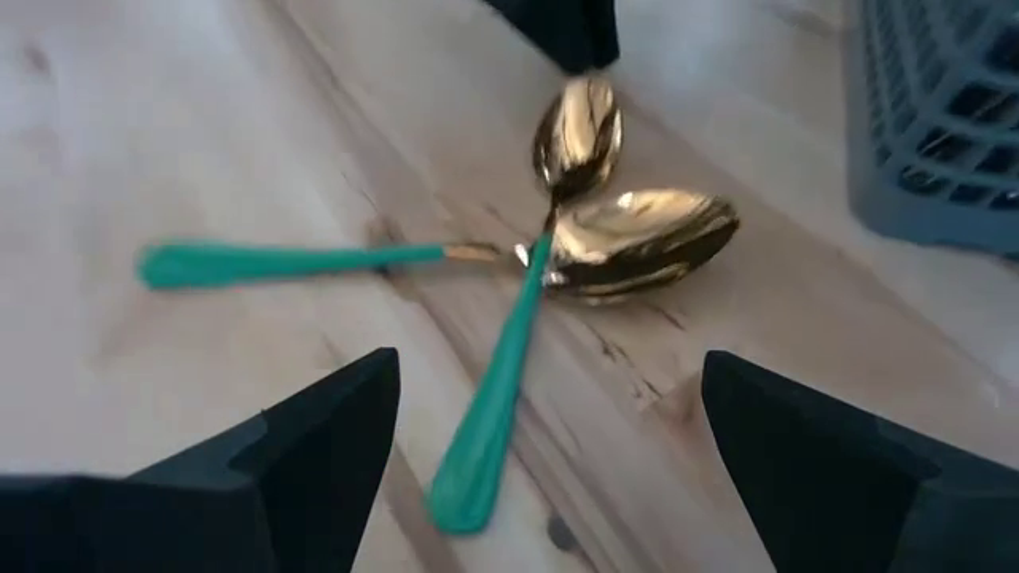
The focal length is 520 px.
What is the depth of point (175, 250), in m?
0.187
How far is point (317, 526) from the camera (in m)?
0.070
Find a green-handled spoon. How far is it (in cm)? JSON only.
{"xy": [578, 136], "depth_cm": 19.2}
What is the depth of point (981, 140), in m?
0.145
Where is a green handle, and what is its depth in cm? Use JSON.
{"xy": [465, 484], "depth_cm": 13.6}
